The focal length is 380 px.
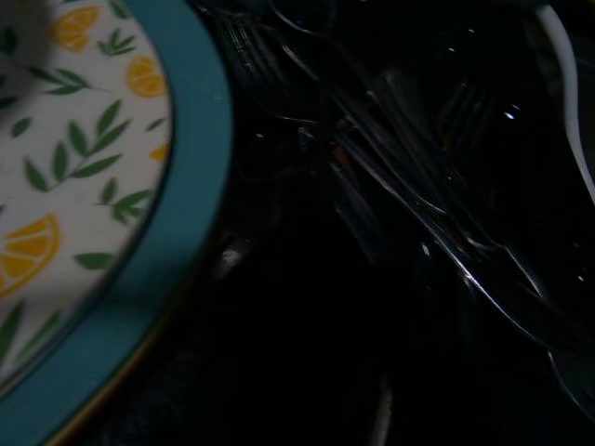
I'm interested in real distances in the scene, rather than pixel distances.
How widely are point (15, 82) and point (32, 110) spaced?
0.038 feet

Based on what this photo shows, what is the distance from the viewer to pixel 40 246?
0.241ft

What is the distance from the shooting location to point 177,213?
7.4 cm

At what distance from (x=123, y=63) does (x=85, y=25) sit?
1.9cm

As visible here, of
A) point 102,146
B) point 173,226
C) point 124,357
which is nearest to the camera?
point 124,357

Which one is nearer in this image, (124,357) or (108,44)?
(124,357)

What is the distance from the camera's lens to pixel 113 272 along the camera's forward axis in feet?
0.24

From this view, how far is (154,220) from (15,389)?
0.04 m

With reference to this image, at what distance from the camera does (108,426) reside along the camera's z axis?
0.260 feet

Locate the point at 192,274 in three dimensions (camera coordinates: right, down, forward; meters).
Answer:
(-0.019, 0.010, 0.068)

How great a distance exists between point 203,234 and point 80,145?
0.161ft

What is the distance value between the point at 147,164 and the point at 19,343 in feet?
0.15

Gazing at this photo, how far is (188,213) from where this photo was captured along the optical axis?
71 millimetres

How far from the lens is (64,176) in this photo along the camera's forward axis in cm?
8.8

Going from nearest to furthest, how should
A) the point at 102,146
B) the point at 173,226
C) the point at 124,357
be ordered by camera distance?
the point at 124,357
the point at 173,226
the point at 102,146

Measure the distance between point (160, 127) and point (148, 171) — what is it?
11 millimetres

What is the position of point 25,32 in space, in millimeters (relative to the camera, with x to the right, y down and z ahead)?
(-78, -54, 108)

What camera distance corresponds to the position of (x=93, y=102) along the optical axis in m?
0.10

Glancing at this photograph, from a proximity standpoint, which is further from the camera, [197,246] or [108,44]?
[108,44]

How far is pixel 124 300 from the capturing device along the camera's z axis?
6.9cm

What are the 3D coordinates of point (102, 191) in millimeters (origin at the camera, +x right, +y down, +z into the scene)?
(-46, -7, 89)

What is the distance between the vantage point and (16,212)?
0.255 ft

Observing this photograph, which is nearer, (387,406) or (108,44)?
(387,406)
